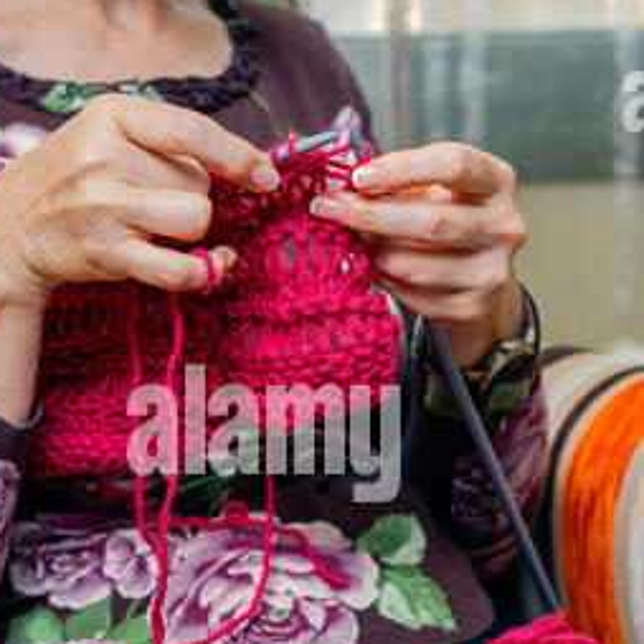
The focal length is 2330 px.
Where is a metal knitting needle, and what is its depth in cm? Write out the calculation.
Location: (490, 462)
Opposite edges: (353, 143), (556, 609)
Apparent span = √((556 − 353)² + (609 − 143)²) = 508 px
Actual span ≈ 28.0 cm
Depth = focal length × actual span ÷ apparent span = 2330 × 28.0 ÷ 508 = 128.4 cm
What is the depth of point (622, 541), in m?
1.374
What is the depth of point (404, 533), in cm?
131.2
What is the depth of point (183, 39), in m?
1.390
